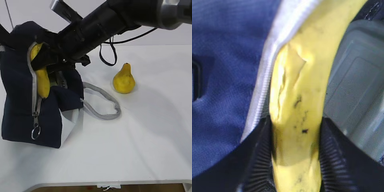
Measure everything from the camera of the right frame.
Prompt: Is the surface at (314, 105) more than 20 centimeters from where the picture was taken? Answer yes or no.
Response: no

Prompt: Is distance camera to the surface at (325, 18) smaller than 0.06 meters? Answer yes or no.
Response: no

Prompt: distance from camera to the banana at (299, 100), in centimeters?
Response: Approximately 9.5 centimeters.

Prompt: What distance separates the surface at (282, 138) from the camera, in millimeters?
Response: Approximately 100 millimeters.

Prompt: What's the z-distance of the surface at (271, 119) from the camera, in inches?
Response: 4.4 inches.

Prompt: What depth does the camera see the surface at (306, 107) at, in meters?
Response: It's about 0.097 meters away.

